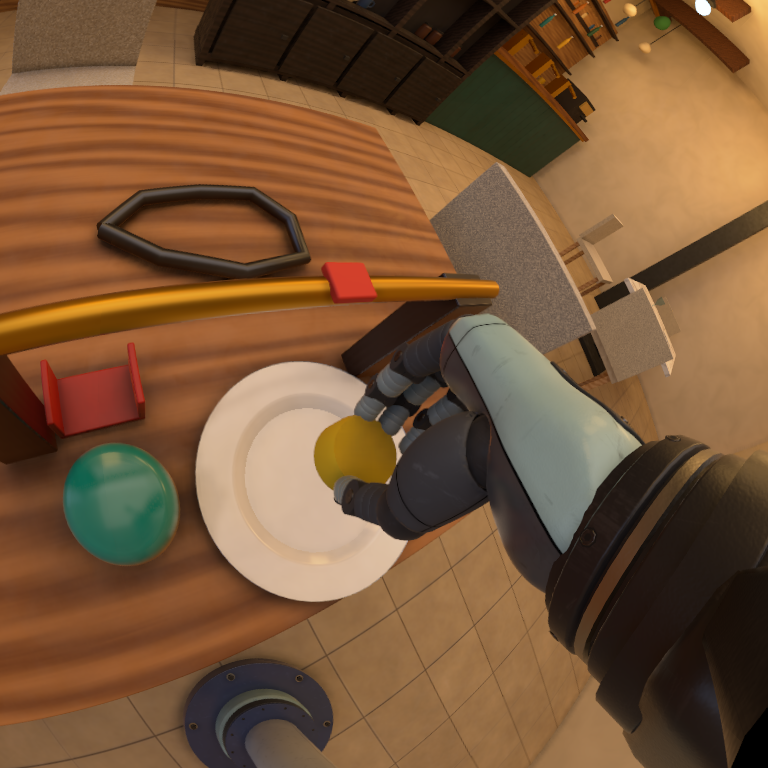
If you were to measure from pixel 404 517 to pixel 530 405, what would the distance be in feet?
0.19

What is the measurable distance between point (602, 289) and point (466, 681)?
5.15 metres

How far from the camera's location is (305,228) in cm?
49.8

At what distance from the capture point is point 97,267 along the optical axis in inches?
11.75

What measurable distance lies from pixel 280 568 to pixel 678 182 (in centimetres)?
582.6

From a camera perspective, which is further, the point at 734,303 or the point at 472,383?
the point at 734,303

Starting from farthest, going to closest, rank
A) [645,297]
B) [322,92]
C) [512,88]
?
[512,88] > [322,92] > [645,297]

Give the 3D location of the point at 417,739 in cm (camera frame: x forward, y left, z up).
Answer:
(95.8, -13.4, -142.7)

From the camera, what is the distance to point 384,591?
116.5 cm

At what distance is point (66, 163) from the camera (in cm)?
28.9

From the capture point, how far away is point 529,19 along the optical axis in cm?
173.7

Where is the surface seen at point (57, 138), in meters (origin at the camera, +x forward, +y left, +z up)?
(0.282, 0.469, 0.352)

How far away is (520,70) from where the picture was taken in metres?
2.46

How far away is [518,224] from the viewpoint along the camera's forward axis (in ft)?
2.54

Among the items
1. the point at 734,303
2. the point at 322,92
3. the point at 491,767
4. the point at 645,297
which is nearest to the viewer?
the point at 491,767

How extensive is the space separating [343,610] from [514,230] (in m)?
1.25

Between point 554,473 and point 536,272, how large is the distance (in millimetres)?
819

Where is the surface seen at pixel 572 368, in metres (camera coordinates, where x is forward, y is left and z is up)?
(2.789, -1.592, 0.131)

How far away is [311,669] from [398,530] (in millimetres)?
1195

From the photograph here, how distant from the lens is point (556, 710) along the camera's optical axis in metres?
1.41

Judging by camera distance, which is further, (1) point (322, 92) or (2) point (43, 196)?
(1) point (322, 92)

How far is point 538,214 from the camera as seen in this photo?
3999mm

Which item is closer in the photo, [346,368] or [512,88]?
[346,368]
